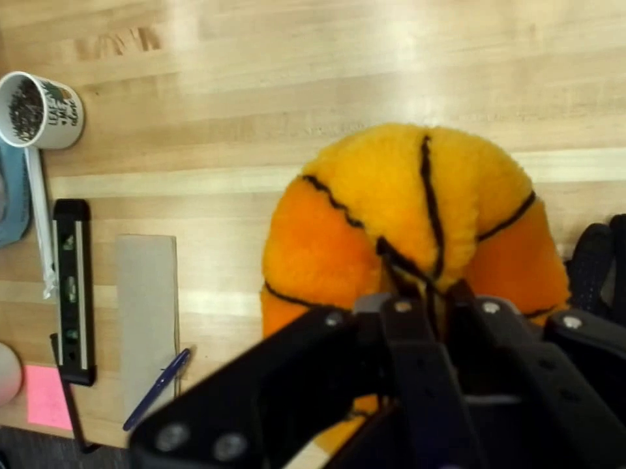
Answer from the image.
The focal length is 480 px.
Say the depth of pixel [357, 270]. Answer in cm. 16.2
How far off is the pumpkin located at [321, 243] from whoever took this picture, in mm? 168
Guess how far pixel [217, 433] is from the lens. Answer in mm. 84
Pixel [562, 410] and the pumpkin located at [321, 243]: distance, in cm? 9.9
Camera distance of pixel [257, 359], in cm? 10.3
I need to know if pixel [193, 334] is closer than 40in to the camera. Yes.
